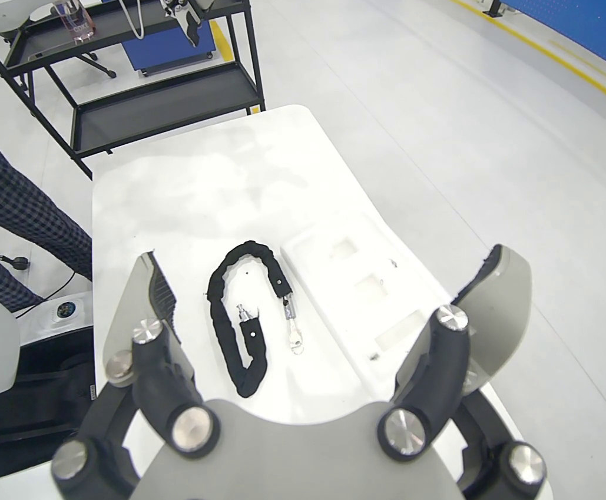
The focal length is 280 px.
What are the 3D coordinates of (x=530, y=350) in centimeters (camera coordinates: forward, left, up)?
(103.2, -87.5, -39.1)

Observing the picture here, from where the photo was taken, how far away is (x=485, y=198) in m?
1.394

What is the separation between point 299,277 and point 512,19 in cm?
355.8

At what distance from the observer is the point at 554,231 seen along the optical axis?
50.34 inches

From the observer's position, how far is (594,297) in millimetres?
1112

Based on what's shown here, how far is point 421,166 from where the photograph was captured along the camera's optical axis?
1.515m

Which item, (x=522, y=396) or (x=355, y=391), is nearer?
(x=355, y=391)

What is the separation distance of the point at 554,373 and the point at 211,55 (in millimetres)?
2649

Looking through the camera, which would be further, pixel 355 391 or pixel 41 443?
pixel 41 443

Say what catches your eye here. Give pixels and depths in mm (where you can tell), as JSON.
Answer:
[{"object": "chain", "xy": [216, 292]}, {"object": "white foam block", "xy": [366, 290], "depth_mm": 498}, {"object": "black shelf cart", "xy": [166, 108], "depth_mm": 1093}]

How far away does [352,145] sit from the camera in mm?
1601

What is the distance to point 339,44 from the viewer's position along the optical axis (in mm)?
2165

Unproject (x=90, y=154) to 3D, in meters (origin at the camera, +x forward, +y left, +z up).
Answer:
(1.006, 0.775, 0.348)

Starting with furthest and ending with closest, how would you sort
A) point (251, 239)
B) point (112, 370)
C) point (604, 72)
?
point (604, 72)
point (251, 239)
point (112, 370)

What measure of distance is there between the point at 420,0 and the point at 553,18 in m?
1.254

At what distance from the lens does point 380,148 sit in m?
1.592

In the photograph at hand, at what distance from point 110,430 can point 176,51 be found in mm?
2383

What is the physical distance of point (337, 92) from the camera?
185.1 centimetres
